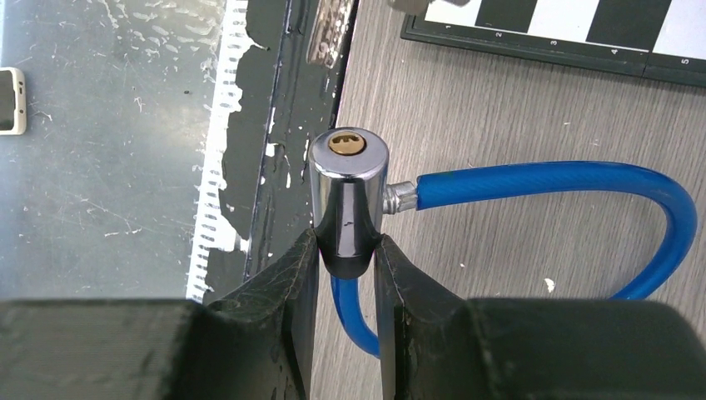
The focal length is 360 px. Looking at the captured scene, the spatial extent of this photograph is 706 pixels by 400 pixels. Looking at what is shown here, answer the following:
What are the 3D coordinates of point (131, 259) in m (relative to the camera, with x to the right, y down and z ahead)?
(-0.248, 0.065, 0.396)

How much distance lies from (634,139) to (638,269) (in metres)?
0.089

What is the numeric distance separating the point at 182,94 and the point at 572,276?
381mm

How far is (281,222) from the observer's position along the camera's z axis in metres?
0.333

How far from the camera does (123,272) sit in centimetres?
40.1

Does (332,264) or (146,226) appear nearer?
(332,264)

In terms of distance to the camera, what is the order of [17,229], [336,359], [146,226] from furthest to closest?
[17,229]
[146,226]
[336,359]

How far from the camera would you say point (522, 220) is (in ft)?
0.873

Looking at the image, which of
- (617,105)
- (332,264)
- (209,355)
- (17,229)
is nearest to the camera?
(209,355)

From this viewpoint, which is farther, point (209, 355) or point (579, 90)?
point (579, 90)

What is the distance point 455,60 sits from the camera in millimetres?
275

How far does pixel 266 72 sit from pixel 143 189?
18.9 centimetres

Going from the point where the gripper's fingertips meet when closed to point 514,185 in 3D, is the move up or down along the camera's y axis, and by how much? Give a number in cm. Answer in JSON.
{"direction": "up", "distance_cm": 2.3}

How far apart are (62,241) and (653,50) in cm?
59.7

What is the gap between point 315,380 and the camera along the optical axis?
0.331 meters

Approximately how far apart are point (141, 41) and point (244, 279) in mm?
271

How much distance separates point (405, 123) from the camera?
291mm

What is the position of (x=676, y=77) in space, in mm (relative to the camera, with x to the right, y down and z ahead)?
(193, -74, 214)

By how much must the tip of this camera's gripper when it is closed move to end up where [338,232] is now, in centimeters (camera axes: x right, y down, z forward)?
(-0.3, -0.6, -2.4)

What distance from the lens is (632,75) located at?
0.726 ft

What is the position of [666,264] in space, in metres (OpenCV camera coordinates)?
(0.188, 0.038, 0.216)

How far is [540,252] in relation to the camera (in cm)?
26.3

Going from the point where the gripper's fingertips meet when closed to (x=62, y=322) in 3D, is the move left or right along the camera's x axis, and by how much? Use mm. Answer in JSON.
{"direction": "left", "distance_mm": 24}

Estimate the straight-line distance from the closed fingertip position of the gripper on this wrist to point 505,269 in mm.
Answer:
173

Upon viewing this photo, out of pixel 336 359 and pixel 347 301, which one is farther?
pixel 336 359

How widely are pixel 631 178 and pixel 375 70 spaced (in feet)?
0.671

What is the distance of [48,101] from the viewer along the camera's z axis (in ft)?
1.404
